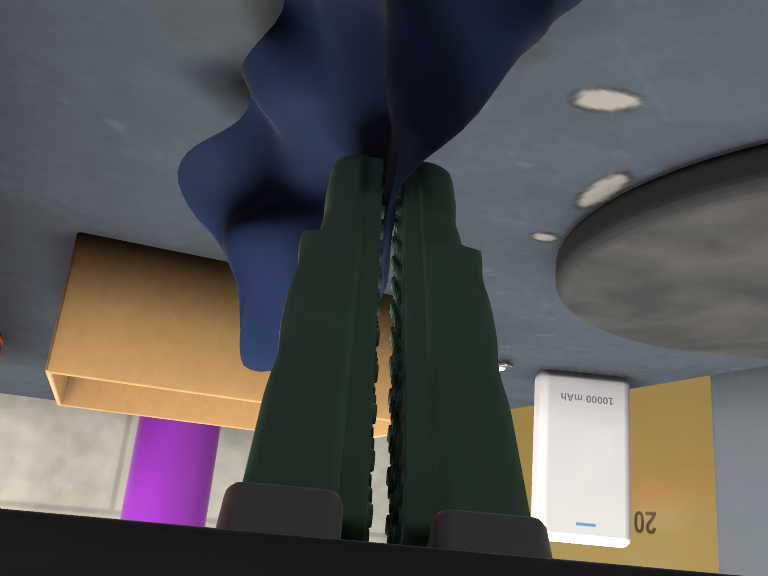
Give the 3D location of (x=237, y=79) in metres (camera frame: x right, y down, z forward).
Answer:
(-0.043, -0.062, 0.215)

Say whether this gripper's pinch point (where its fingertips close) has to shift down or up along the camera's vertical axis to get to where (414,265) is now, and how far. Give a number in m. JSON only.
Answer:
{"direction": "down", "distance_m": 0.018}

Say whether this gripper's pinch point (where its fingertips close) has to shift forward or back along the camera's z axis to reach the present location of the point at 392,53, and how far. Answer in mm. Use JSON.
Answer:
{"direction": "back", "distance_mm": 48}

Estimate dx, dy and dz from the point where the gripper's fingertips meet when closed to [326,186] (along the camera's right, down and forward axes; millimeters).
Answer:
(-16, -4, 16)

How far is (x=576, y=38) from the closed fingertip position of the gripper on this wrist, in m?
0.065

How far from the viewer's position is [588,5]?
0.172m

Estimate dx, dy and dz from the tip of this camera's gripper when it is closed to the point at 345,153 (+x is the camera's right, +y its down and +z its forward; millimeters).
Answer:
(-10, -10, 8)

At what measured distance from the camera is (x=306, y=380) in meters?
0.095

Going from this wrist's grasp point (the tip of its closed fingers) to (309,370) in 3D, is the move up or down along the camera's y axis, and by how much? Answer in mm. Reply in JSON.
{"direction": "down", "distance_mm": 33}

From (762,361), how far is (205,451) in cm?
44.2

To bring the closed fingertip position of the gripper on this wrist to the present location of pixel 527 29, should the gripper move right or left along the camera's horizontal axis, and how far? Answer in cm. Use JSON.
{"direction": "right", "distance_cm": 2.0}

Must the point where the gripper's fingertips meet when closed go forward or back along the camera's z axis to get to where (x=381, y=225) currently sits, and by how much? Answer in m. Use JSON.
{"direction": "back", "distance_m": 0.029}

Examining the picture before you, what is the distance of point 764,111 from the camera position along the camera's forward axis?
0.677ft

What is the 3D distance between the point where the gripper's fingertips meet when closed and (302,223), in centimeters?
2.7

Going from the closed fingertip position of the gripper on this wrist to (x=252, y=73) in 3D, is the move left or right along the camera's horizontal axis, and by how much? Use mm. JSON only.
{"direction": "left", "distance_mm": 32}

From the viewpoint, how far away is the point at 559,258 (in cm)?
30.9

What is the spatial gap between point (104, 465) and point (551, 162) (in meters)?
1.024

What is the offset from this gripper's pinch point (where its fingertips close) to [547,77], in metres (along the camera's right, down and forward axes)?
(0.044, -0.036, 0.034)

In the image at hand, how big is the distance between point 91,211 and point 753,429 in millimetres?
441

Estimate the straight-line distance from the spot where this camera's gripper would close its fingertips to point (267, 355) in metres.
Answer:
0.066
